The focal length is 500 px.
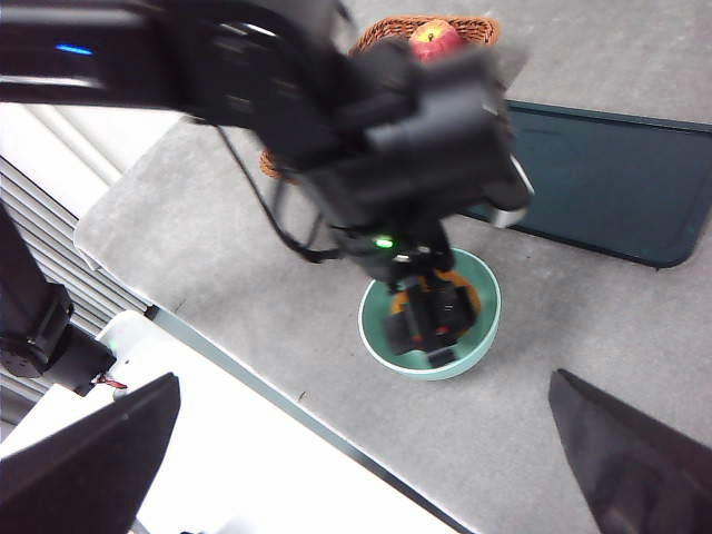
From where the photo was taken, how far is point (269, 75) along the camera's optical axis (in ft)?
0.705

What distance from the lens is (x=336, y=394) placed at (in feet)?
1.514

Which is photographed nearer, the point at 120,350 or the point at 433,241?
the point at 433,241

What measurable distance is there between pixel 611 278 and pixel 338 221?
0.891 feet

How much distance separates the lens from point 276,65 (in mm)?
211

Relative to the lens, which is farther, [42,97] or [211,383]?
[211,383]

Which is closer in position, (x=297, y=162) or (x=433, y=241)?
(x=297, y=162)

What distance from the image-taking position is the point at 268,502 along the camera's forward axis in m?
0.431

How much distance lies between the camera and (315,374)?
482 millimetres

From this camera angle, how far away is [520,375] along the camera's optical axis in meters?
0.411

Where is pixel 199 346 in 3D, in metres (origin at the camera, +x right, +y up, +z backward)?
(-0.184, -0.090, -0.562)

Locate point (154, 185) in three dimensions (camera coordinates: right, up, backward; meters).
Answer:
(-0.325, 0.124, -0.777)

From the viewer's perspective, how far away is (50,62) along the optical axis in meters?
0.209

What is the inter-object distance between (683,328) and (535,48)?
0.407m

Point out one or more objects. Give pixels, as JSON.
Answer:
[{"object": "bowl", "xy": [378, 335]}]

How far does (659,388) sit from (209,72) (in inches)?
14.35

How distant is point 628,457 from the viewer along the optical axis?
91 mm

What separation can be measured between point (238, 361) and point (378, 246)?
29.0 cm
